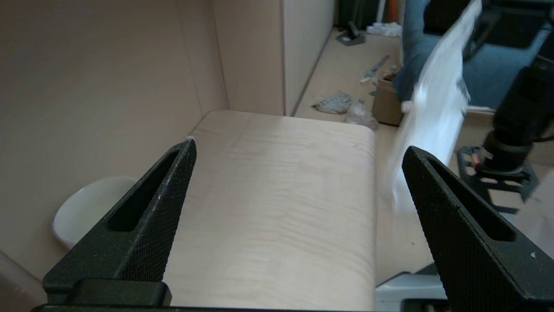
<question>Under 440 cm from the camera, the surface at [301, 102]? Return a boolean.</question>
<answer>True</answer>
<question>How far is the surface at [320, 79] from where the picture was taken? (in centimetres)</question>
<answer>~240 cm.</answer>
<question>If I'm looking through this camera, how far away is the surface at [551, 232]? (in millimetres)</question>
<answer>~365 mm.</answer>
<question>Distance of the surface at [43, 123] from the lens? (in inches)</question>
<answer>~12 in.</answer>
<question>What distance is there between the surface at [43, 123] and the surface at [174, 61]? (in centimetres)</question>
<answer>~23 cm.</answer>
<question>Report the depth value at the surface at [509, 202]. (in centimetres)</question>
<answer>~59 cm.</answer>
